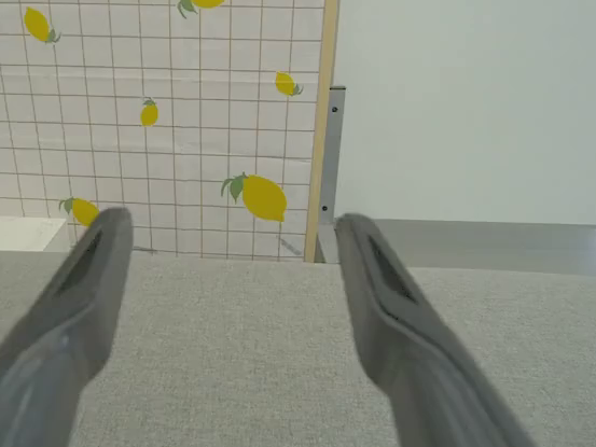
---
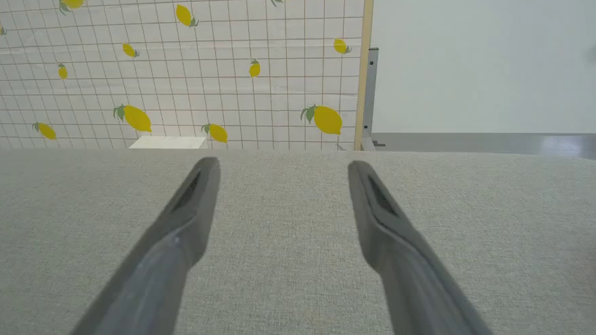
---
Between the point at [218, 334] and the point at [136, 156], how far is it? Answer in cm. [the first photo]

Roughly 62.3 centimetres in a straight line.

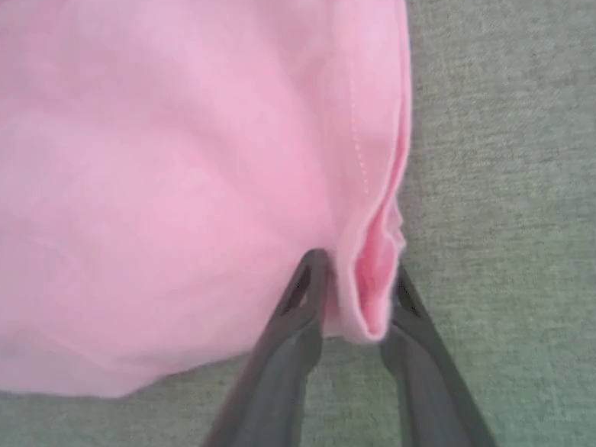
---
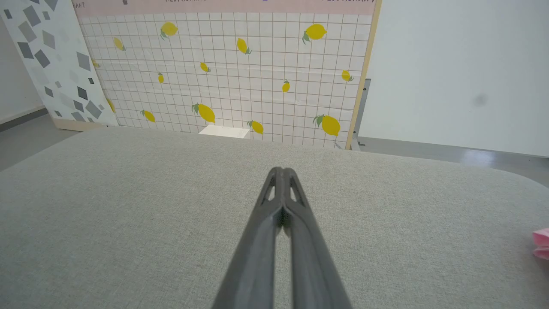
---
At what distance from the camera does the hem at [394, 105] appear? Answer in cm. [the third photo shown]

It's about 9.2 centimetres away.

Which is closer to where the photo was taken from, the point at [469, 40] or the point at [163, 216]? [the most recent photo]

Looks like the point at [163, 216].

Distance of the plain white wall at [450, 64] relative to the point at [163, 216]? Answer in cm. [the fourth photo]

Around 113.6 centimetres.

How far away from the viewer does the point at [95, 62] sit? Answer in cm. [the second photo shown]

I'd say 91.2 centimetres.

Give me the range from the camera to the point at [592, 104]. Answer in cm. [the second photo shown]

Estimated at 107.3 centimetres.

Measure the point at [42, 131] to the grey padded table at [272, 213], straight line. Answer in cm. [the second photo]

Approximately 110.4 centimetres.

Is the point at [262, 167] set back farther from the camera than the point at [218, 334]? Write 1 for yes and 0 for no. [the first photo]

1

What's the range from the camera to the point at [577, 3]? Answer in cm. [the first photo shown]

100.7 centimetres.

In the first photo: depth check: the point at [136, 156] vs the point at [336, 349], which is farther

The farther one is the point at [136, 156].

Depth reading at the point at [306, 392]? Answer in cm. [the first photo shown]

Its depth is about 32.9 centimetres.

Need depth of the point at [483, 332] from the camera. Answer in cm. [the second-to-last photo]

It's about 8.3 centimetres away.

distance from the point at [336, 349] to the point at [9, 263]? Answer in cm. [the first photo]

approx 28.7 centimetres

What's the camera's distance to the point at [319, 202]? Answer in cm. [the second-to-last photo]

Around 10.1 centimetres.

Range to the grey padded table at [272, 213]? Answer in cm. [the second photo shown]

About 34.4 centimetres.

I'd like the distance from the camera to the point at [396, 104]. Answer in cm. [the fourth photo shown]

That's 97.6 centimetres.

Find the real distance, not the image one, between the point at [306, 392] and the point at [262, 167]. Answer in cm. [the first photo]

Around 64.3 centimetres.

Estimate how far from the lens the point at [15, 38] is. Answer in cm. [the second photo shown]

The depth is 88.0 centimetres.

